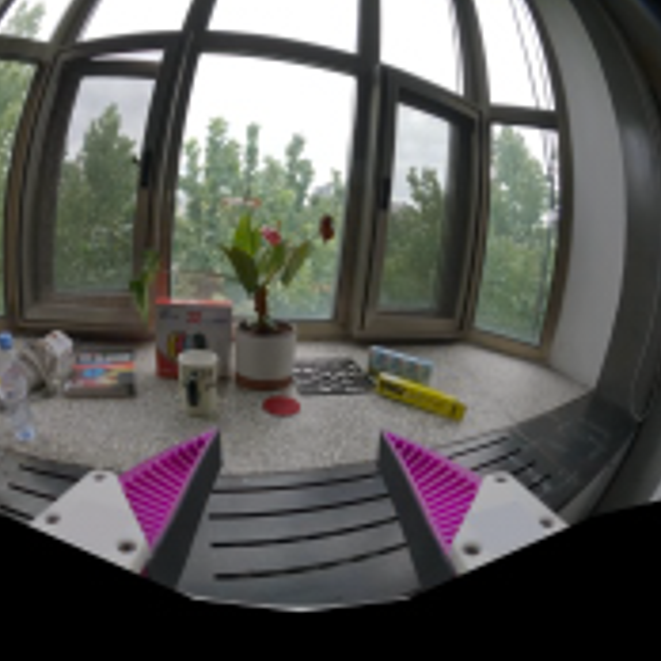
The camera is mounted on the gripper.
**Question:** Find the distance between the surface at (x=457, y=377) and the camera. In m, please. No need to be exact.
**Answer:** 1.09 metres

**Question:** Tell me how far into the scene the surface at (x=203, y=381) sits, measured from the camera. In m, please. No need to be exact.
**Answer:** 0.66 metres

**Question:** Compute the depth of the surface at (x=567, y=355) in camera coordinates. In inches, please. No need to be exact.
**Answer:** 47 inches

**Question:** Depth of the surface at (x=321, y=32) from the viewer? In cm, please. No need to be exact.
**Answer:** 94 centimetres

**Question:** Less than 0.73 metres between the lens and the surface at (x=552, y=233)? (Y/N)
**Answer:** N

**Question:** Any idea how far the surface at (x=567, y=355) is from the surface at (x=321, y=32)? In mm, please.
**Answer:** 1726 millimetres

